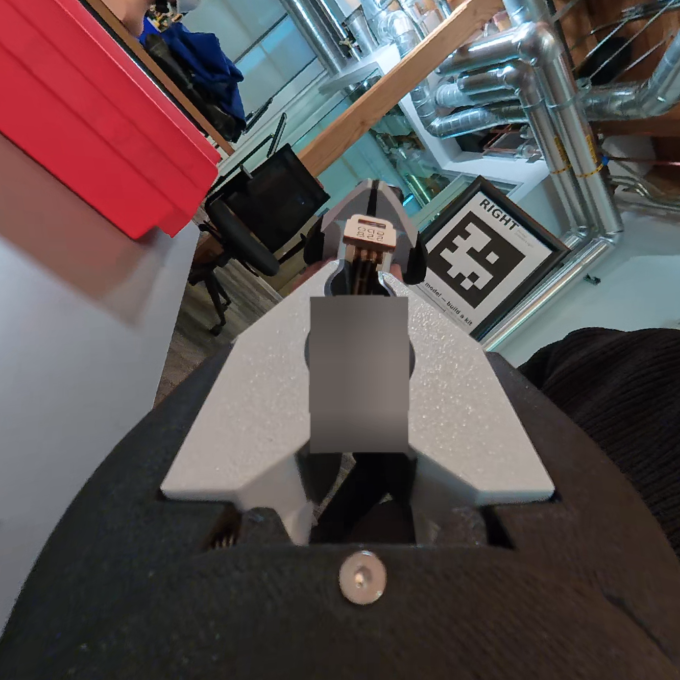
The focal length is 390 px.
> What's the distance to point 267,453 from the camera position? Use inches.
2.9
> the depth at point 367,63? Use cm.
399.5
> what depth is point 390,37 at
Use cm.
367.3
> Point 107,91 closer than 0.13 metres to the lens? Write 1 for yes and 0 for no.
0
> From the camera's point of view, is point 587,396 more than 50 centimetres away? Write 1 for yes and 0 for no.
0
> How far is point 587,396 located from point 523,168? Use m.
3.582
